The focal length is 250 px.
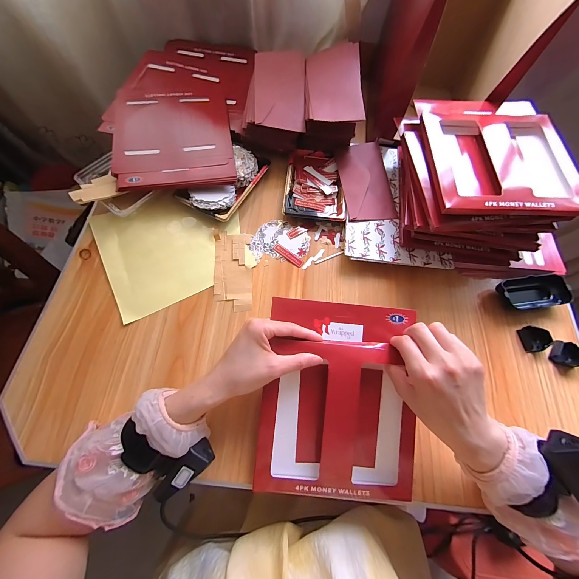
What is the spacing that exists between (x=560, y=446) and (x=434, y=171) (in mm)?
343

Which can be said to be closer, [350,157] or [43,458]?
[43,458]

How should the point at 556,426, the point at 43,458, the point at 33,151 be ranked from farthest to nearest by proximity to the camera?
the point at 33,151
the point at 556,426
the point at 43,458

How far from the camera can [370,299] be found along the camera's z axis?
0.416 metres

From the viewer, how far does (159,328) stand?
0.382 meters

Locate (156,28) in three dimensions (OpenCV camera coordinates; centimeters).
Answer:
(-30.5, -59.7, 57.3)

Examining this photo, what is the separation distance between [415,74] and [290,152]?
0.235 m

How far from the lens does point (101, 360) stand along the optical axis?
1.178 ft

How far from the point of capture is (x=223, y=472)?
0.320m

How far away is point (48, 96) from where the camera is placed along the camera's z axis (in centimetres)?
73.2

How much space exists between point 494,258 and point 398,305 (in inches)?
8.23

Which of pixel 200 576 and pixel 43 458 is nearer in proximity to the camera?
pixel 200 576

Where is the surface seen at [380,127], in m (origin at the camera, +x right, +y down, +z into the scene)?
(0.181, -0.323, 0.498)

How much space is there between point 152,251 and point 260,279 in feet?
0.629

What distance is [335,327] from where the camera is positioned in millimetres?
334

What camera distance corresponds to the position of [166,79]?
20.89 inches

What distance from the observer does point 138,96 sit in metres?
0.499

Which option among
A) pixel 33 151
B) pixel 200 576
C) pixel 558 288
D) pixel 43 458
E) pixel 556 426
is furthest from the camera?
pixel 33 151

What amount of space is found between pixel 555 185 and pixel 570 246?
111.1 cm

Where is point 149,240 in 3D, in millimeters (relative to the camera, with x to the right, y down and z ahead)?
(-242, -84, 434)

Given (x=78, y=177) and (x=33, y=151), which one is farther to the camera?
(x=33, y=151)

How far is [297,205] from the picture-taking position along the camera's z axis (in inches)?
18.62

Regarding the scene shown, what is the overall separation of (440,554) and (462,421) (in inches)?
22.63
